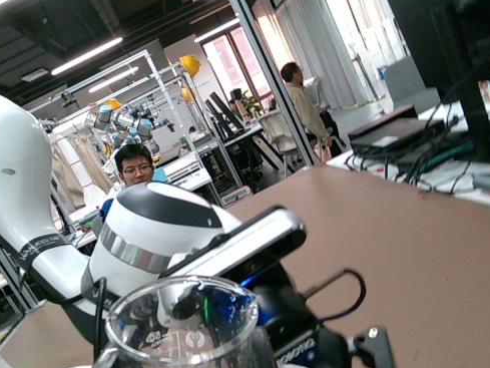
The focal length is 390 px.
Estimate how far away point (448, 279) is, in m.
0.518
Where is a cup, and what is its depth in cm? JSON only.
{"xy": [180, 331], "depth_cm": 15.8}
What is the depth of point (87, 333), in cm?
37.3
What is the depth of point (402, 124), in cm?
118.6
